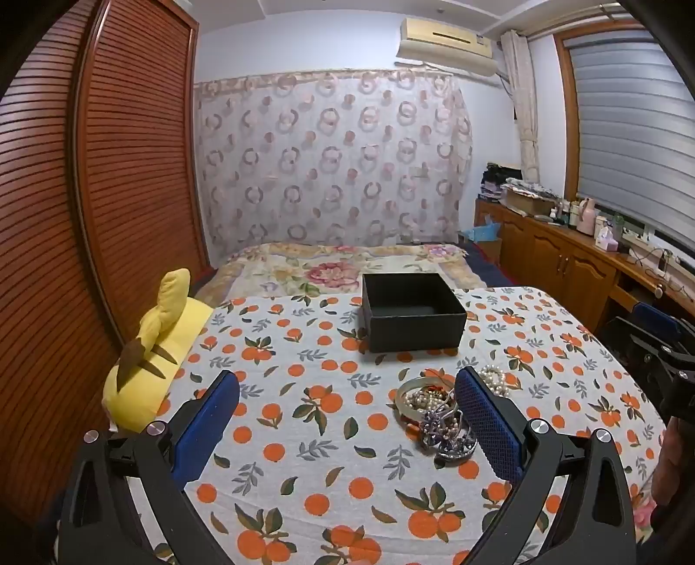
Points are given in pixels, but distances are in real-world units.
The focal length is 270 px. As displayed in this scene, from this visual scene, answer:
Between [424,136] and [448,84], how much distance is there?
580 mm

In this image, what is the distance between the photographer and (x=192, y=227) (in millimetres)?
1105

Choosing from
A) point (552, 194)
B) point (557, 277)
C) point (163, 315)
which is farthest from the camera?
point (552, 194)

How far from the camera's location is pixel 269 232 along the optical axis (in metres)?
2.12

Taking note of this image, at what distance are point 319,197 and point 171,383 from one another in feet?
6.48

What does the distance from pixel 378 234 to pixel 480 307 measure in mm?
1866

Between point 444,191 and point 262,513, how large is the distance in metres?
2.34

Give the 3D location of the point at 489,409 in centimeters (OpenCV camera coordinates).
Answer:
(4.9, 3.9, 7.7)

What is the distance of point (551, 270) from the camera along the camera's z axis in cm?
130.1

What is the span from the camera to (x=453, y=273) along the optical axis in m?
1.24

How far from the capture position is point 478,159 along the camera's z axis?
1943 mm

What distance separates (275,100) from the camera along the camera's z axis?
1.63 metres

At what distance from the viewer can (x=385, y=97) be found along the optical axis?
1.68m

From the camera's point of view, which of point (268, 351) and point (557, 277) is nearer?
point (268, 351)

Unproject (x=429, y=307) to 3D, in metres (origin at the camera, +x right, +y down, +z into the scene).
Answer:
(0.139, 0.018, 0.438)

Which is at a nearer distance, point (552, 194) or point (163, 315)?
point (163, 315)

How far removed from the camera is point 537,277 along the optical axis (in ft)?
4.74
